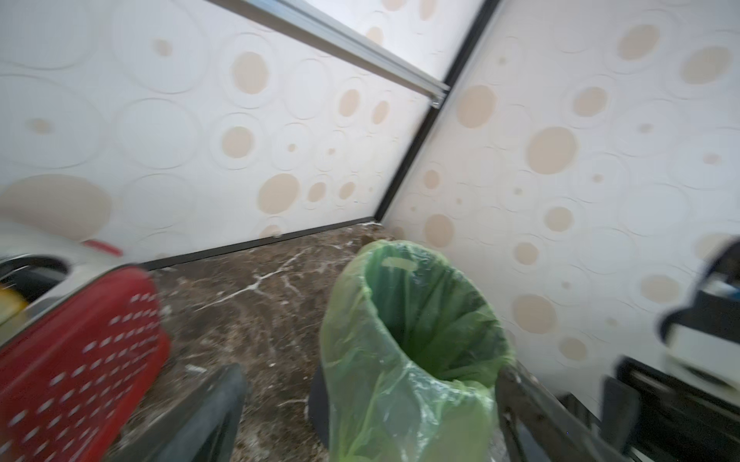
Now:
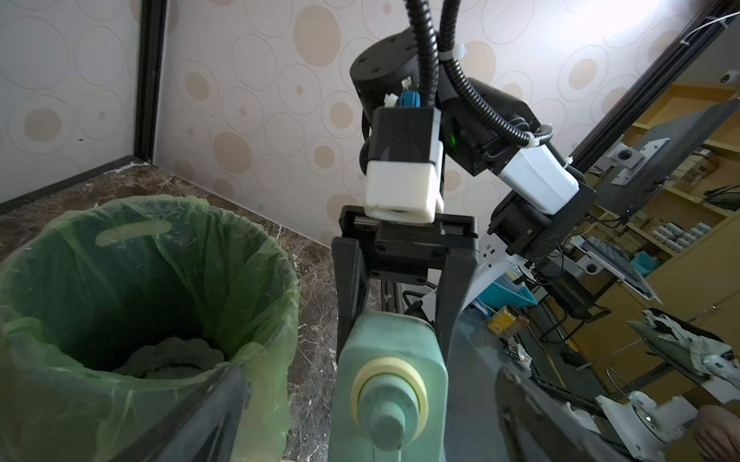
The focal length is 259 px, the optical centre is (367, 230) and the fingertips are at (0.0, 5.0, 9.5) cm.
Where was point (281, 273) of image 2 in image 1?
[495, 339]
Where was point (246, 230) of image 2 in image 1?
[468, 290]
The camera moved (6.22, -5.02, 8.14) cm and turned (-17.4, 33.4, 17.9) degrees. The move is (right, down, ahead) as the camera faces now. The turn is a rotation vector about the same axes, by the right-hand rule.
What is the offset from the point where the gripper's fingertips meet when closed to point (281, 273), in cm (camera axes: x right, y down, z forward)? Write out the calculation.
In image 1: (495, 339)
Lens distortion: small
Corrected for the turn = (495, 339) rotated by (17.4, -33.4, -17.9) degrees = (345, 232)
Parallax in x = 345 − 281 = 64 px
Pixels from centre = 345 − 367 = -22 px
Depth = (focal length × move right − pixels from centre × move ahead) ÷ parallax = (259 × 6.22 − (-22) × 8.14) ÷ 64 = (1610.98 − (-179.08)) ÷ 64 = 1790.06 ÷ 64 = 28.0 cm
Right of the camera ≈ -9.3 cm
Down from the camera ≈ 4.4 cm
Offset = (right, down, depth) − fingertips = (-9.3, 4.4, 28.0) − (0.0, 5.0, 9.5) = (-9.3, -0.6, 18.5) cm
Is that point where the fingertips would close? no
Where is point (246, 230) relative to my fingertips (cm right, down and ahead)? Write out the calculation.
In image 1: (468, 290)
Lens distortion: small
Corrected for the turn = (468, 290) rotated by (17.4, -33.4, -17.9) degrees = (313, 200)
Parallax in x = 313 − 246 = 67 px
Pixels from centre = 313 − 367 = -54 px
Depth = (focal length × move right − pixels from centre × move ahead) ÷ parallax = (259 × 6.22 − (-54) × 8.14) ÷ 67 = (1610.98 − (-439.56)) ÷ 67 = 2050.54 ÷ 67 = 30.6 cm
Right of the camera = (x − centre x) × depth ÷ focal length = (246 − 367) × 30.6 ÷ 259 = -14.3 cm
Down from the camera = (y − centre y) × depth ÷ focal length = (230 − 230) × 30.6 ÷ 259 = 0.0 cm
Offset = (right, down, depth) − fingertips = (-14.3, 0.0, 30.6) − (0.0, 5.0, 9.5) = (-14.3, -5.0, 21.1) cm
Is that point where the fingertips would close? no
